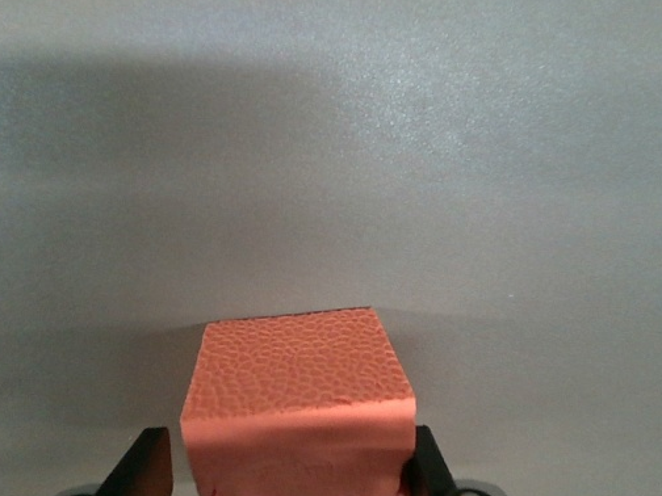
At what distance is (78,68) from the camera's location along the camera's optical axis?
0.15 m

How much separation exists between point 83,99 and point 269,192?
0.210 ft

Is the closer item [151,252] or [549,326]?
[151,252]

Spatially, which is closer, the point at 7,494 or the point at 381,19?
the point at 381,19

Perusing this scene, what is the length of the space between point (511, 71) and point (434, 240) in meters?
0.06

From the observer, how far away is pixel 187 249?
0.561 ft

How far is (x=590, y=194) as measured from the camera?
181 millimetres

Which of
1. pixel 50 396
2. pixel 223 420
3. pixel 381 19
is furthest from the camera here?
pixel 50 396

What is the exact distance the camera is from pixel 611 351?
198 millimetres

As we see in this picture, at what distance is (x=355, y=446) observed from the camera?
0.13m

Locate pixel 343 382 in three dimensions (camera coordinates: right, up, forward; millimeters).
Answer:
(3, -37, 140)

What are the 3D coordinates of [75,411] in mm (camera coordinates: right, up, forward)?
(-94, -60, 182)

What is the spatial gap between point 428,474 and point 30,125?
154 mm

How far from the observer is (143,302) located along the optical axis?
174 mm

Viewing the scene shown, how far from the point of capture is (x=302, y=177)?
169 millimetres

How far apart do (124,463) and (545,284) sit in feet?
0.50

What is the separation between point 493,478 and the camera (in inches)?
8.20

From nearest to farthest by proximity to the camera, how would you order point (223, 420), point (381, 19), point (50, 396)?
point (223, 420), point (381, 19), point (50, 396)

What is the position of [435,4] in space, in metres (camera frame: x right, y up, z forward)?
(0.032, 0.076, 0.160)

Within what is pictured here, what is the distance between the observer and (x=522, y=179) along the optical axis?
6.96 inches

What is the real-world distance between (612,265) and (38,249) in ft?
0.67

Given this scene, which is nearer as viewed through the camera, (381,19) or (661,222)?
(381,19)

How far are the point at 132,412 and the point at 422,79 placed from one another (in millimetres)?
156
